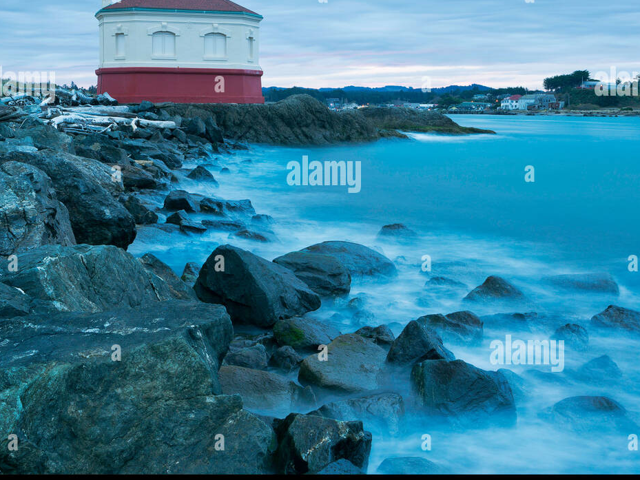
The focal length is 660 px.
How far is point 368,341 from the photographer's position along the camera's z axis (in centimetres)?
551

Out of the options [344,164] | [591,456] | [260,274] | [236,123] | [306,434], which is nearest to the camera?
[306,434]

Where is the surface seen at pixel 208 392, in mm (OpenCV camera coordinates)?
(-524, 716, 3126)

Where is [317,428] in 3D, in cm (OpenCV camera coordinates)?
(-1, 94, 333)

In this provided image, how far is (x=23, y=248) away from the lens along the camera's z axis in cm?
498

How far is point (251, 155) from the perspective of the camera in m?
25.1

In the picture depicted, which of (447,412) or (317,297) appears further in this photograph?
(317,297)

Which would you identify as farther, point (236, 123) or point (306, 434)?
point (236, 123)

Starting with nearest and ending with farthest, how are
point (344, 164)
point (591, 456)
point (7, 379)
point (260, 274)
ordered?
1. point (7, 379)
2. point (591, 456)
3. point (260, 274)
4. point (344, 164)

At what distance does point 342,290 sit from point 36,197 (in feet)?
10.8

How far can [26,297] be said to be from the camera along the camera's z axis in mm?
3514

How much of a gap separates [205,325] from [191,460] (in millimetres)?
732

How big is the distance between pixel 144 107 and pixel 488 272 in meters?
18.0

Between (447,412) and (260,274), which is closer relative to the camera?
(447,412)

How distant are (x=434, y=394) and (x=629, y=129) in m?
63.9

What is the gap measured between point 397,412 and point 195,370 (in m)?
1.89

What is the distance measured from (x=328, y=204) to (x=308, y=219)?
2.08 m

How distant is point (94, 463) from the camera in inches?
112

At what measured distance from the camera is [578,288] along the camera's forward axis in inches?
324

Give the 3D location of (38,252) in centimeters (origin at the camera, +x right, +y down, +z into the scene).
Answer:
(-171, 7, 400)

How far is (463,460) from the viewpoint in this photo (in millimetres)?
4271

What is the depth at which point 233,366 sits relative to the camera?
464 cm

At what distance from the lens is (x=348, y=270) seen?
26.3 ft
